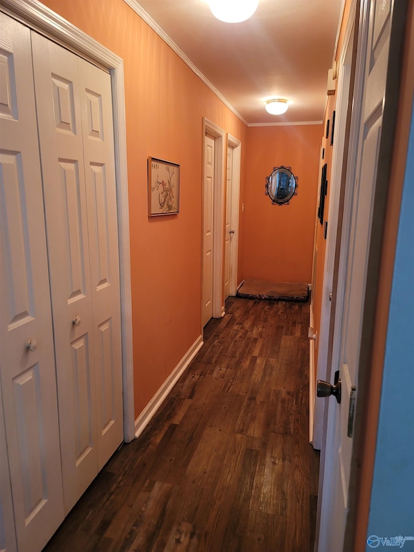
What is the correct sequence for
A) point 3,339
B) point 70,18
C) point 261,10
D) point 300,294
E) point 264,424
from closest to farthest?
point 3,339, point 70,18, point 261,10, point 264,424, point 300,294

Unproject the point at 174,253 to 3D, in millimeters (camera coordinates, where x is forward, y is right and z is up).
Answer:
(2746, -239, 164)

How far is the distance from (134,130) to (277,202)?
3.90 metres

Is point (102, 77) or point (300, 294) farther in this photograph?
point (300, 294)

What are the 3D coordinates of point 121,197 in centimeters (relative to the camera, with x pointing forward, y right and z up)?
(189, -44, 41)

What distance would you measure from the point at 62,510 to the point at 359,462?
4.94 feet

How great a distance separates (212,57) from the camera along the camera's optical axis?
2684 millimetres

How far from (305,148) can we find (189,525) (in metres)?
4.99

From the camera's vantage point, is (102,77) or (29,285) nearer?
(29,285)

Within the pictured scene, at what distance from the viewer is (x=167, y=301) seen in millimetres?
2666

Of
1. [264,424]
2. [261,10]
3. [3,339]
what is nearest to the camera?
[3,339]

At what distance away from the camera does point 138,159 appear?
2.06 metres

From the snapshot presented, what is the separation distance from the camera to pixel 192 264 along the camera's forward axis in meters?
3.20

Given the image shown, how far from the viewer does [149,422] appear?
2.37 m

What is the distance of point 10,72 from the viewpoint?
3.91ft

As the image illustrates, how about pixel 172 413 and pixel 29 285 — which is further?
pixel 172 413

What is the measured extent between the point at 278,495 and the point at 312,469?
28 centimetres

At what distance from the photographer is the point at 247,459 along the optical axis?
2.06m

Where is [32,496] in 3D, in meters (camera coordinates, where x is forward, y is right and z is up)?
(1.40, -0.66, -0.84)

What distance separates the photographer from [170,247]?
2650 mm

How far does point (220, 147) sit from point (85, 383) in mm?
3074

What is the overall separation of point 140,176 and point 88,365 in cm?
108

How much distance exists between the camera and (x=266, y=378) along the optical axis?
2.98 meters
